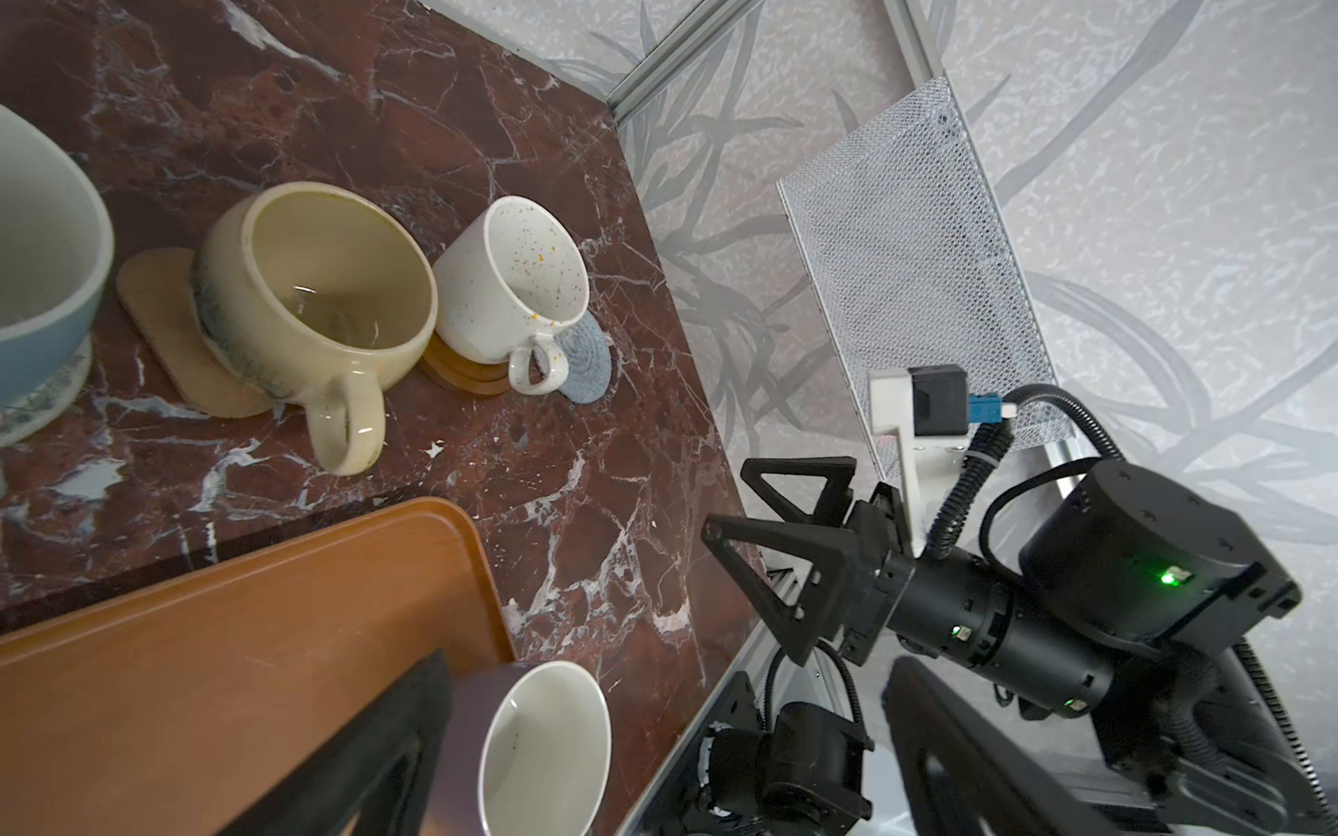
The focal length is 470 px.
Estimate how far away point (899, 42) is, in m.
0.521
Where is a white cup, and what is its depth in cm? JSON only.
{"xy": [536, 265], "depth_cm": 38.0}
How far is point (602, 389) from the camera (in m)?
0.492
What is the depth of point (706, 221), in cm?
71.0
